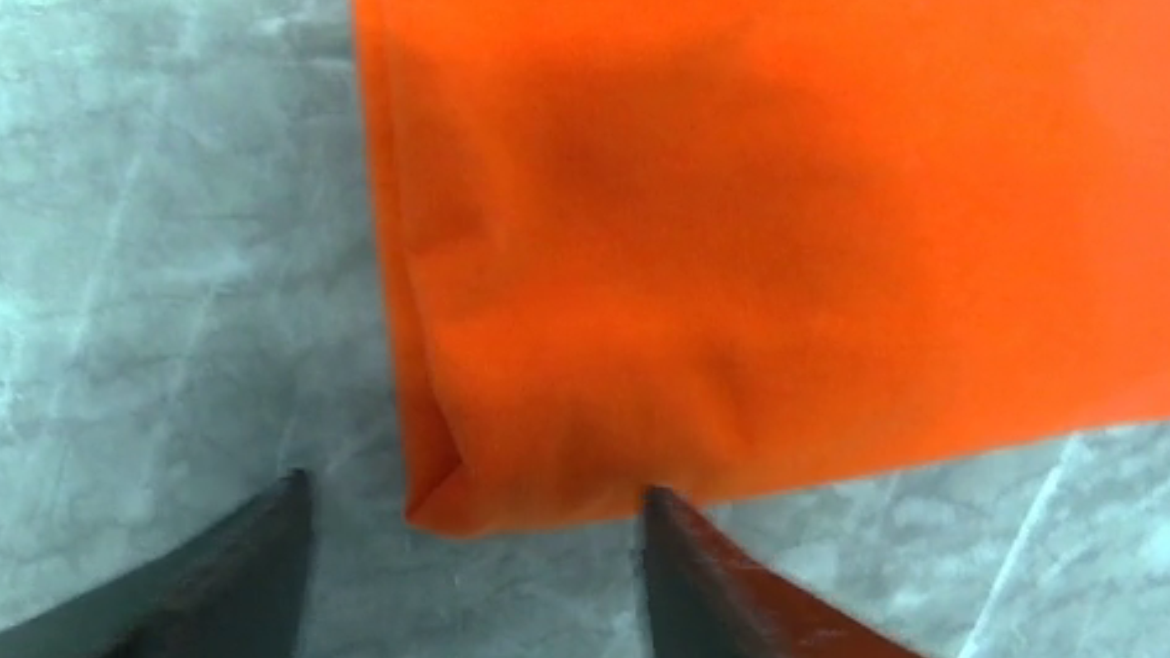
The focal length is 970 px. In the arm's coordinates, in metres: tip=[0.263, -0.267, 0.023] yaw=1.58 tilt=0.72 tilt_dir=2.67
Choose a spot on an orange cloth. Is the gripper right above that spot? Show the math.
Orange cloth: pixel (829, 134)
Spot straight below the gripper: (460, 489)
Offset right in the image ≈ 0.064 m
Offset up in the image ≈ 0.055 m
Image right, in the arm's axes = (cos(yaw), sin(yaw)) = (cos(1.58), sin(1.58)) = (-0.009, 1.000)
Image up, in the arm's axes = (-sin(yaw), cos(yaw)) = (-1.000, -0.009)
Move = offset right * image right + offset up * image up = 0.064 * (-0.009, 1.000) + 0.055 * (-1.000, -0.009) = (-0.056, 0.064) m
Target = tip + move = (0.263, -0.267) + (-0.056, 0.064) = (0.207, -0.203) m
Length of the move = sqrt((-0.056)^2 + 0.064^2) = 0.085 m
Lined up (within 0.02 m)? 0.085 >= 0.02, so no
